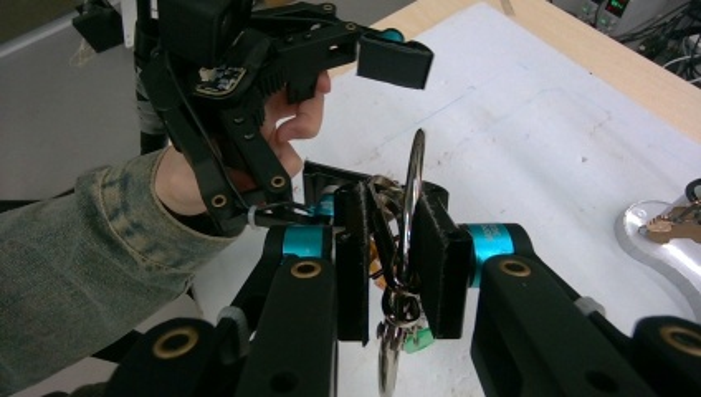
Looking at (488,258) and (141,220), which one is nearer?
(488,258)

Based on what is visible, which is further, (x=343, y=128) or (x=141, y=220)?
(x=343, y=128)

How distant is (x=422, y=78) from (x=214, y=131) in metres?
0.12

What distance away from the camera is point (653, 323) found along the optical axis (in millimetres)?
57

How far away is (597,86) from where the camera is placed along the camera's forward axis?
401 millimetres

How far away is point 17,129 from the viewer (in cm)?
175.9

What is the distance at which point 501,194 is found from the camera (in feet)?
1.18

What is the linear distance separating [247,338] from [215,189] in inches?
3.90

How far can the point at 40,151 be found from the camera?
1648mm

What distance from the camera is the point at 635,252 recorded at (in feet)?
1.00

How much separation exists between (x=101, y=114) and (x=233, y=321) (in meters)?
2.04

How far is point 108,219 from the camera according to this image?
233 mm

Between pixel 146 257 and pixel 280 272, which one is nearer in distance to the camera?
pixel 280 272

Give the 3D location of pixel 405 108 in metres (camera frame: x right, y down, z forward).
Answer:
(0.068, -0.110, 0.441)

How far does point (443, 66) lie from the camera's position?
0.46 m

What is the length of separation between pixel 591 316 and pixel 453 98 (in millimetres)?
405

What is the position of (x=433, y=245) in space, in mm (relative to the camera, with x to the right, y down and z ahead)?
(20, 11, 84)
